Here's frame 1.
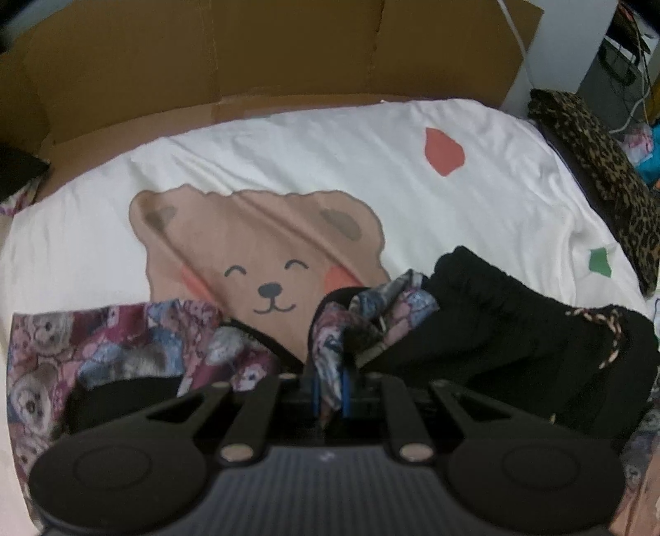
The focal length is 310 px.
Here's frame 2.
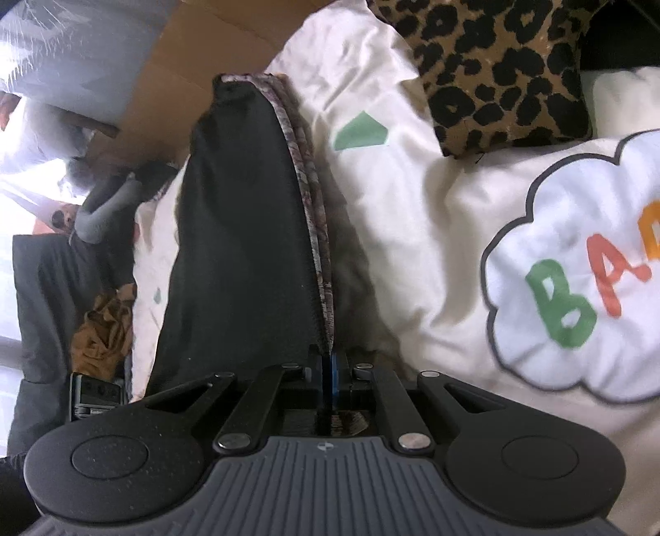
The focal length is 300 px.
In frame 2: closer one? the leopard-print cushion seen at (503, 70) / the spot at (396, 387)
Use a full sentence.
When the leopard-print cushion seen at (503, 70) and the spot at (396, 387) are compared by distance to the camera, the closer is the spot at (396, 387).
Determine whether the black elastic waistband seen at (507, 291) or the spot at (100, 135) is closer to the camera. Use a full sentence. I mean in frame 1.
Out of the black elastic waistband seen at (507, 291) and the spot at (100, 135), closest to the camera is the black elastic waistband seen at (507, 291).
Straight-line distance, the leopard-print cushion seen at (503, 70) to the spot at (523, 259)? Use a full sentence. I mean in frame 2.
The 3D distance between the leopard-print cushion seen at (503, 70) and the spot at (523, 259) comes to 4.3 inches.
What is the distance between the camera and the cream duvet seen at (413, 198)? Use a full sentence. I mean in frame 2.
Seen from the camera, the cream duvet seen at (413, 198) lies at a depth of 6.9 inches.
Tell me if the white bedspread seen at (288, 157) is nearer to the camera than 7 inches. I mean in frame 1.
Nope.
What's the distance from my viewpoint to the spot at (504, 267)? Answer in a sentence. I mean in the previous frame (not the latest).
The distance from the camera to the spot at (504, 267) comes out to 9.0 inches.
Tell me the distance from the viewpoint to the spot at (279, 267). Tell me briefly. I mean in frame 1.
The scene depth at the spot at (279, 267) is 8.2 inches.
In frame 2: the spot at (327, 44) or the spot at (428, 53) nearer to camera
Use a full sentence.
Of the spot at (327, 44) and the spot at (428, 53), the one in front from the camera's view is the spot at (428, 53).
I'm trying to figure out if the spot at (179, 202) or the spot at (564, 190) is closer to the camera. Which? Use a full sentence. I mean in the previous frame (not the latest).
Comparing the spot at (179, 202) and the spot at (564, 190), the smaller distance from the camera belongs to the spot at (179, 202).
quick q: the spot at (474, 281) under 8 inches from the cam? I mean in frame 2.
Yep.
